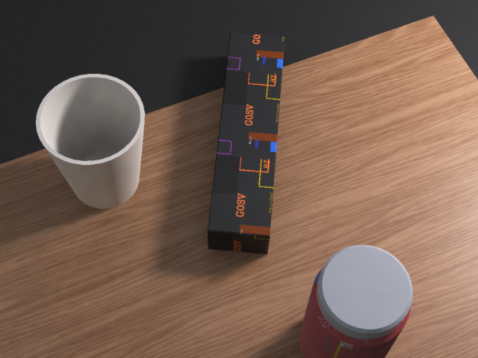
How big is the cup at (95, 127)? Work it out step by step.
True size ~ 10.3 cm
Endpoints: (64, 80), (136, 189)
Apparent size = sqrt((136 - 64)**2 + (189 - 80)**2) = 131 px
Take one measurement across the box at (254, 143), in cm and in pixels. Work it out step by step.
True size ~ 4.6 cm
Endpoints: (218, 140), (277, 145)
Apparent size = sqrt((277 - 218)**2 + (145 - 140)**2) = 59 px
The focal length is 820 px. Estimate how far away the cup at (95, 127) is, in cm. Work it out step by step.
Depth = focal length * true size / apparent size = 820 * 10.3 / 131 = 64.5 cm
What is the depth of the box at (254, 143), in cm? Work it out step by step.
Depth = focal length * true size / apparent size = 820 * 4.6 / 59 = 63.9 cm
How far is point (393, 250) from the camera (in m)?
0.638
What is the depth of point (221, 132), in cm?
64.6
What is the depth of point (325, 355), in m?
0.543
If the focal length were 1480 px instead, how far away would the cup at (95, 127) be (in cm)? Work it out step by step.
Depth = focal length * true size / apparent size = 1480 * 10.3 / 131 = 116.4 cm
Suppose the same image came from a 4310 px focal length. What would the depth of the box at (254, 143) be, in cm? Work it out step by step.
Depth = focal length * true size / apparent size = 4310 * 4.6 / 59 = 336.0 cm
